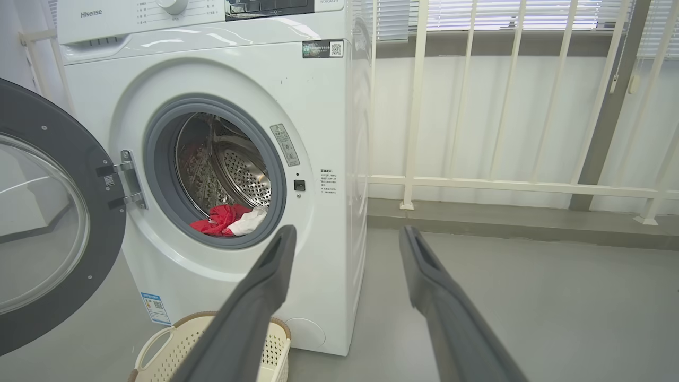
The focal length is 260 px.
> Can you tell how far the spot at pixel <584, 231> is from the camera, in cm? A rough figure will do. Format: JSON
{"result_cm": 107}
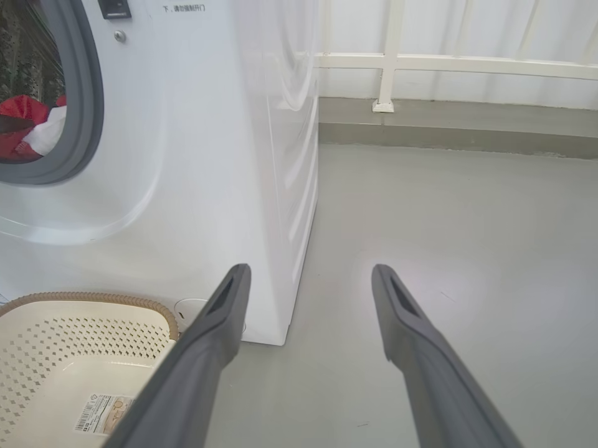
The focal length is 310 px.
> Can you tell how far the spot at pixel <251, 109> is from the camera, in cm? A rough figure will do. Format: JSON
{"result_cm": 22}
